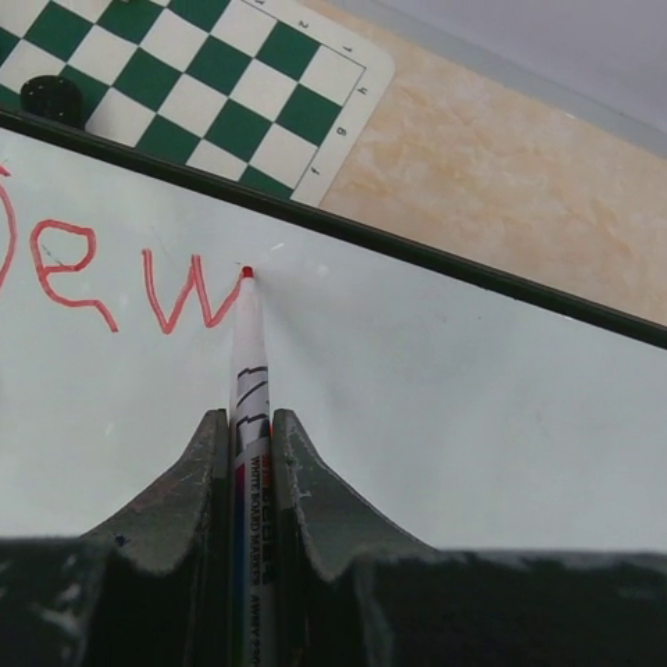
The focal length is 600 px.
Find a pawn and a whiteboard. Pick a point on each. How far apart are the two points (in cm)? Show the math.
Pawn: pixel (49, 96), depth ≈ 37.9 cm
Whiteboard: pixel (528, 431), depth ≈ 19.3 cm
Offset across the image ≈ 29.0 cm
Depth offset = 37.9 − 19.3 = 18.6 cm
Distance = √(offset across the image² + depth offset²) = √(29.0² + 18.6²) = 34.5 cm
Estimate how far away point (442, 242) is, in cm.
41.5
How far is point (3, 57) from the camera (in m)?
0.410
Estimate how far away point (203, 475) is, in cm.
9.5
